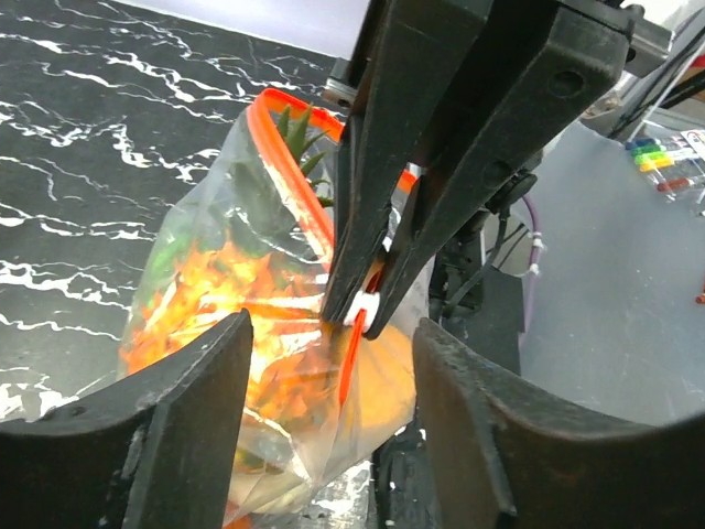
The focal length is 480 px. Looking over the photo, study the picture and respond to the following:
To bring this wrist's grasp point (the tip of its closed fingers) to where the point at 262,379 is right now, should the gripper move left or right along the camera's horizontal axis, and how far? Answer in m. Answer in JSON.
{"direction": "left", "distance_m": 0.028}

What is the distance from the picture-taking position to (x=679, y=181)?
0.630 meters

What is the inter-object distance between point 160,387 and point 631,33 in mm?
135

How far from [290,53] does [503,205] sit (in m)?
0.362

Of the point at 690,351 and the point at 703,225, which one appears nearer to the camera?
the point at 690,351

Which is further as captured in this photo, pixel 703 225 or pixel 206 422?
pixel 703 225

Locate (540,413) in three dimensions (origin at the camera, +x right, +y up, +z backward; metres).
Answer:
(0.030, -0.024, -0.076)

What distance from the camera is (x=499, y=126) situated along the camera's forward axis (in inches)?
5.26

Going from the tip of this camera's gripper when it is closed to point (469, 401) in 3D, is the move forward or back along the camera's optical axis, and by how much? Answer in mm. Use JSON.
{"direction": "back", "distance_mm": 64}

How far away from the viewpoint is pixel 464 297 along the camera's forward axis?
1.511 ft

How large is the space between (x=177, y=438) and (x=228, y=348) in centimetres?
3.8

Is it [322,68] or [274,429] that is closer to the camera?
[274,429]

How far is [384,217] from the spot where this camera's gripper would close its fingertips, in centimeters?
4.1

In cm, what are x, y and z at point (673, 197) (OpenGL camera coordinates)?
(42.0, 8.7, -63.3)

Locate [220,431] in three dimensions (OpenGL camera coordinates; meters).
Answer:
(-0.032, -0.040, -0.113)

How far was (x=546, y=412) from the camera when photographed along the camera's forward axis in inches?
3.01

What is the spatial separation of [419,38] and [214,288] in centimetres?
12.8

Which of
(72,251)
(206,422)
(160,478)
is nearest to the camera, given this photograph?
(160,478)

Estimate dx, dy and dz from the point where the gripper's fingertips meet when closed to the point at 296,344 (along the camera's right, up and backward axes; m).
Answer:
(-0.015, -0.011, -0.037)

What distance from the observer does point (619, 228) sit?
1.904 ft

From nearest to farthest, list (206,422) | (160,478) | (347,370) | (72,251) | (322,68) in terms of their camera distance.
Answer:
1. (160,478)
2. (206,422)
3. (347,370)
4. (72,251)
5. (322,68)

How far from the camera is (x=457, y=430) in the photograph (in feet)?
0.307

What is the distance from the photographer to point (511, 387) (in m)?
0.091

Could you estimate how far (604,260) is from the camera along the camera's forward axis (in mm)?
545

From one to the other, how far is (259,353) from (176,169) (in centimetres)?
34.1

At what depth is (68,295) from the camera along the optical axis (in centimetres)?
37.7
